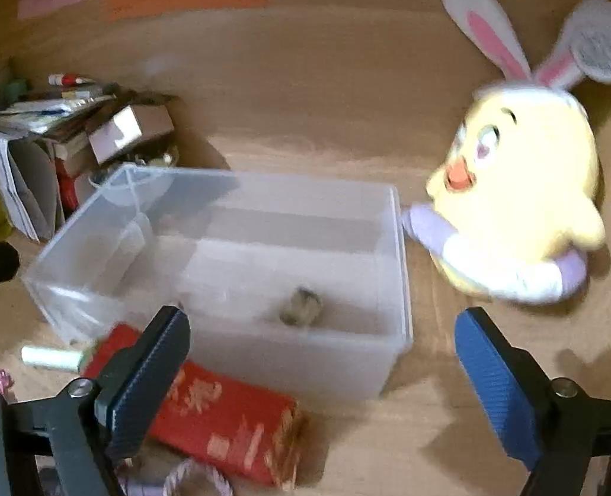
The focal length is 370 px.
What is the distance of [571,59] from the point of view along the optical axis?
19.8cm

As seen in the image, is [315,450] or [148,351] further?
[315,450]

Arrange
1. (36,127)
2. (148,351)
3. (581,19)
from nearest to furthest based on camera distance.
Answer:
(148,351), (581,19), (36,127)

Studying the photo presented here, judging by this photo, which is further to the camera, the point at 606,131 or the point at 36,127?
the point at 36,127

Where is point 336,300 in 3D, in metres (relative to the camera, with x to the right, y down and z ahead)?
(0.025, 0.044, 0.300)

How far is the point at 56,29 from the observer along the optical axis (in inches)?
13.16

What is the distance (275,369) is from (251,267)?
13.1 cm

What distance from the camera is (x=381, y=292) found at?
0.29 meters

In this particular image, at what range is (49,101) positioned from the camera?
310mm

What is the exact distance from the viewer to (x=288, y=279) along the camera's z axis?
12.54 inches

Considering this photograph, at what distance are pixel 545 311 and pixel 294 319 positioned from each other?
22.5 centimetres

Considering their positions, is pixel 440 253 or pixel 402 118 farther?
pixel 402 118

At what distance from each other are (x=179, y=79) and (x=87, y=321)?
0.909 ft

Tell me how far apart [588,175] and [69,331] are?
398 mm

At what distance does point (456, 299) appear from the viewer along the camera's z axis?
29.8cm

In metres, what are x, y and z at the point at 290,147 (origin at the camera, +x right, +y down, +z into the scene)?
(-0.017, -0.110, 0.389)

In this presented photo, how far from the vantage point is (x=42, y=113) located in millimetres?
296

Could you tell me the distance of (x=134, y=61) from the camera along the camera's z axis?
13.91 inches

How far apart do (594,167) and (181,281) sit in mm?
345

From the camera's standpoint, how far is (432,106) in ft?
1.07

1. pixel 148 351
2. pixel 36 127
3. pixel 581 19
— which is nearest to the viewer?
pixel 148 351

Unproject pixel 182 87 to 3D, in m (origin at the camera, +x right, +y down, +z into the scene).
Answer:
(-0.140, -0.177, 0.365)

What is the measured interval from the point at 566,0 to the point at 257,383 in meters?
0.42
